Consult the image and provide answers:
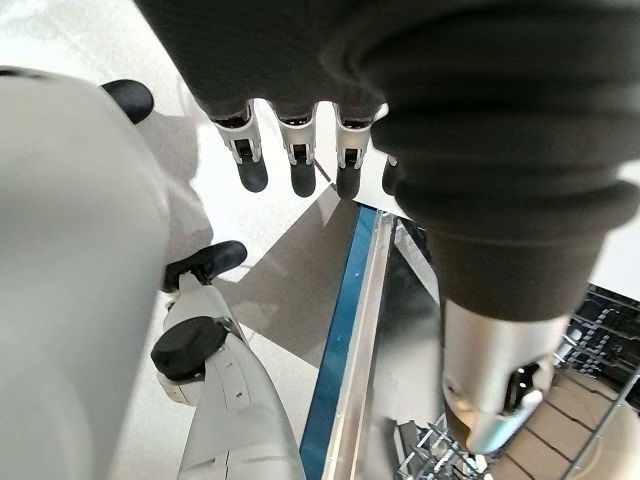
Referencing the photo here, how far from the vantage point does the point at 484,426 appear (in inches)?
3.52

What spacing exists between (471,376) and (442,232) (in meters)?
0.04

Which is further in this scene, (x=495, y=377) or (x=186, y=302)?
(x=186, y=302)

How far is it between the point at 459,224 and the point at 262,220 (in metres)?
0.68

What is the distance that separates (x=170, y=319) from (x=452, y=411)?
41.1 centimetres

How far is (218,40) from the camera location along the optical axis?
6.8 cm

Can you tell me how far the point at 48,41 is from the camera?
0.49m

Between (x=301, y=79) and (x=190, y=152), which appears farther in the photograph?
(x=190, y=152)

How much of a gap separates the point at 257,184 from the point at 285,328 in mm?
703

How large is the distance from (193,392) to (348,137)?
0.34m

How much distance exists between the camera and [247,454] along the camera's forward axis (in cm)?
24.2

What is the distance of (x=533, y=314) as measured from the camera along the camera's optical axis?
0.221 feet

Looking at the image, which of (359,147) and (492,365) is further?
(359,147)

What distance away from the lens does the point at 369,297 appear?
51.0 centimetres

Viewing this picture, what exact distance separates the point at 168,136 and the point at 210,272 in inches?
10.77

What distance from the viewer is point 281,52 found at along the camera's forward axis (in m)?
0.07

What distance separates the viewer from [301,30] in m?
0.06

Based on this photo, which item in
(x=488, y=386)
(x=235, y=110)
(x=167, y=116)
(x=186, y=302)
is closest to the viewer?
(x=488, y=386)

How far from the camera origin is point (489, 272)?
0.07 meters

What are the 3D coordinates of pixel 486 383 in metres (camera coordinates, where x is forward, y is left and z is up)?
(0.081, -0.041, -0.032)

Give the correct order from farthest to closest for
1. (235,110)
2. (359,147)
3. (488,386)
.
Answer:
(359,147) → (235,110) → (488,386)

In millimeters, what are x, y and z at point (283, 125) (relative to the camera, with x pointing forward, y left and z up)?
(151, 21, 64)

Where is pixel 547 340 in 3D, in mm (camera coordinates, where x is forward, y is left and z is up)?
(71, -50, -19)
